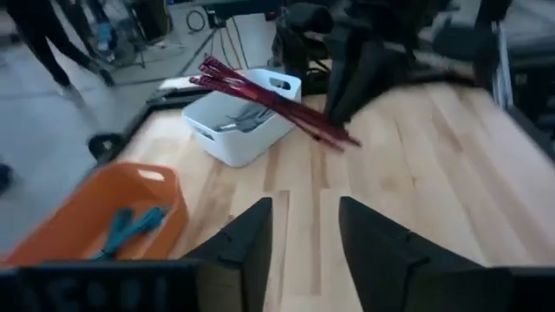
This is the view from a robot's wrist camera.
Which way along the left-right axis of the frame is the hand from the orange bin seen at (x=140, y=186)?
Right.

Along the image's horizontal axis, which side of the jaws does the white bin seen at (x=236, y=146) fall on?
Left.

Will moving the gripper forward by 20 centimetres overshoot the white bin seen at (x=236, y=146) at the fingertips? Yes or no?
No.

Looking at this image, if the gripper moves 40 centimetres forward, will the fingertips stop short of the orange bin seen at (x=140, y=186)? Yes or no?
No.

